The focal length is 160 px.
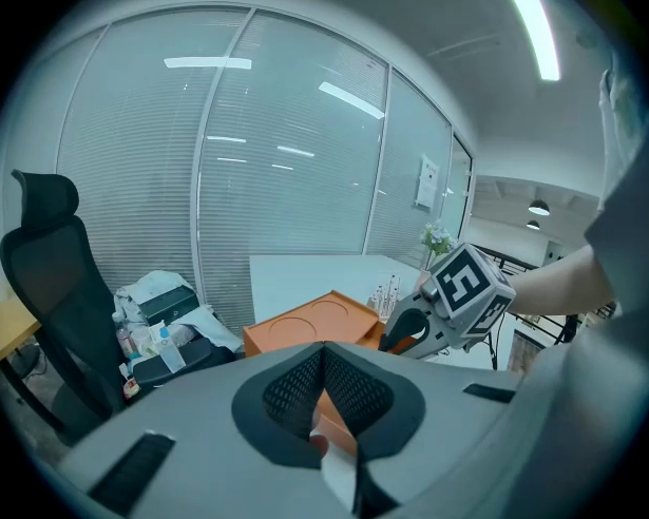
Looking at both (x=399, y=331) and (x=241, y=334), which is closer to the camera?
(x=399, y=331)

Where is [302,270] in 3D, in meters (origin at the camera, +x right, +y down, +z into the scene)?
(-0.103, 0.051, 0.733)

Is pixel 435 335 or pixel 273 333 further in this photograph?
pixel 273 333

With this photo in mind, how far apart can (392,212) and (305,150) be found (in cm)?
83.3

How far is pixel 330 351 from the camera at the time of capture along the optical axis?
0.299 feet

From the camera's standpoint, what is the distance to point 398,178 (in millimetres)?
1162

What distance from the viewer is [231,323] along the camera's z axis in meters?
0.93

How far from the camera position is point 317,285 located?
0.61 metres

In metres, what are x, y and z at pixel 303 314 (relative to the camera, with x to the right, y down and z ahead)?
(-0.043, 0.112, 0.312)

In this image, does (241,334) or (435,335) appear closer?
(435,335)

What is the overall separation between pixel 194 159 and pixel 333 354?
969mm

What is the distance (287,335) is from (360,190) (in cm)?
104.9

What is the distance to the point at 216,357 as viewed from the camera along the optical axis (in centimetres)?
49.4

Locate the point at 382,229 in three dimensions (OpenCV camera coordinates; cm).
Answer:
(47.4, -24.7, 124.5)

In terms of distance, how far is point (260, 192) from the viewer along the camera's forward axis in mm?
784

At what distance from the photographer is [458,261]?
0.14m

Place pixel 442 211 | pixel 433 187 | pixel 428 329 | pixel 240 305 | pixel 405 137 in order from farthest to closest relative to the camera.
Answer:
1. pixel 442 211
2. pixel 433 187
3. pixel 405 137
4. pixel 240 305
5. pixel 428 329

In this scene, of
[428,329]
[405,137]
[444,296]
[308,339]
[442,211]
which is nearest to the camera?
[444,296]

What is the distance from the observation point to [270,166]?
29.95 inches

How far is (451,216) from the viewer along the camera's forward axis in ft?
5.92

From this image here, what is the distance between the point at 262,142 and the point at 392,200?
1.02m

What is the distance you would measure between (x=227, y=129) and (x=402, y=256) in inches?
65.64

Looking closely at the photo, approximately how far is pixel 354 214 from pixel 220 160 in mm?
872
